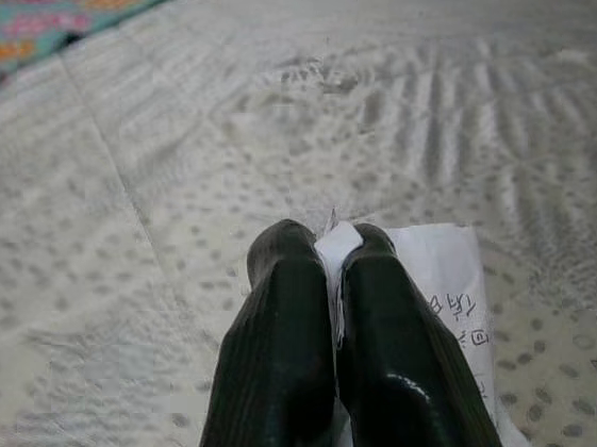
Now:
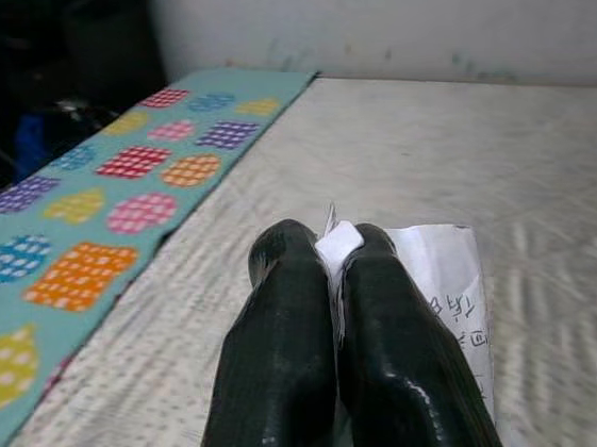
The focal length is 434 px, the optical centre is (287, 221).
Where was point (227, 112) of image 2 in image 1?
out of view
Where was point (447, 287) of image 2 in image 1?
moved
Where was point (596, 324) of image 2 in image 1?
[567, 96]
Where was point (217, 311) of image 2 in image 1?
[136, 87]
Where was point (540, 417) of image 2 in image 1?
[517, 151]
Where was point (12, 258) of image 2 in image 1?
out of view
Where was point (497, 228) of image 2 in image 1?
[458, 40]
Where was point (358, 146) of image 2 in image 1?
out of view
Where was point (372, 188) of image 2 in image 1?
[323, 16]
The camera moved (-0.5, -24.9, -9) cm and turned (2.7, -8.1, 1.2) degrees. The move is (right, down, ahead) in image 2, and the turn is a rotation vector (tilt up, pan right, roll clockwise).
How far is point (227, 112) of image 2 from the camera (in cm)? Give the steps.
Same point in image 1: out of view, so can't triangulate
Depth by eye ≈ 116.5 cm
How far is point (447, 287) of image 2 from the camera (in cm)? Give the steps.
Same point in image 1: it moved, so can't triangulate
Depth by eye ≈ 10.7 cm
